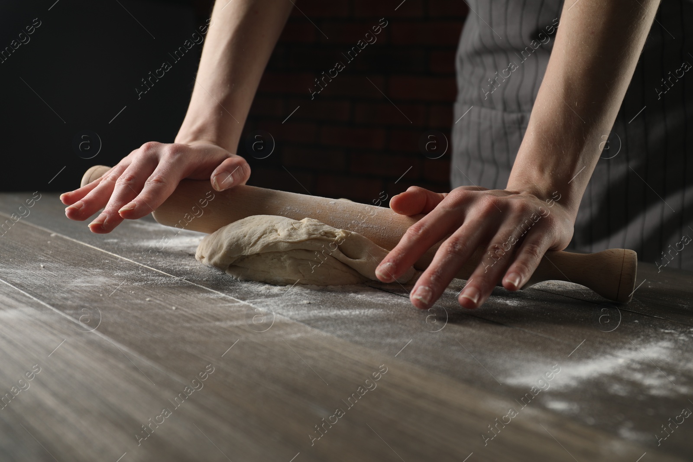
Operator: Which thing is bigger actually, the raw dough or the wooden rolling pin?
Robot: wooden rolling pin
